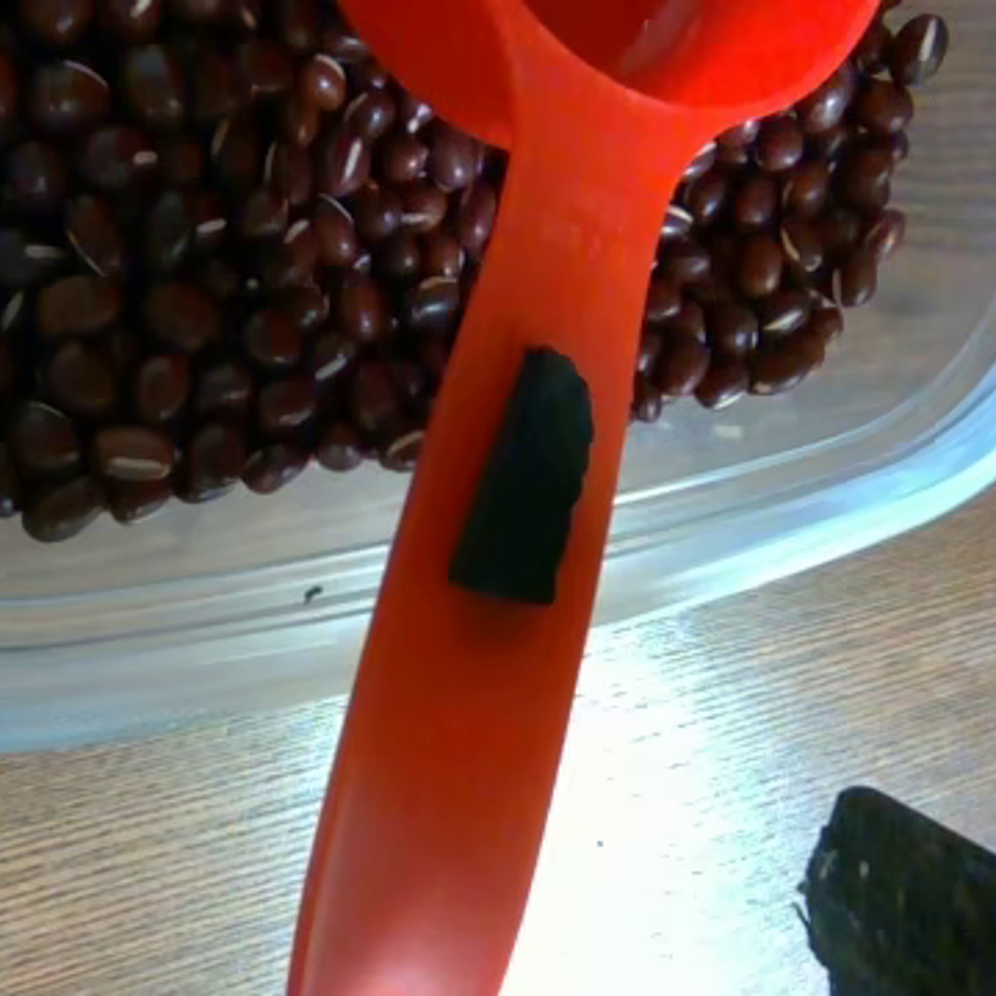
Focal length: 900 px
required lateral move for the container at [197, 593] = Left
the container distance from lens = 0.152m
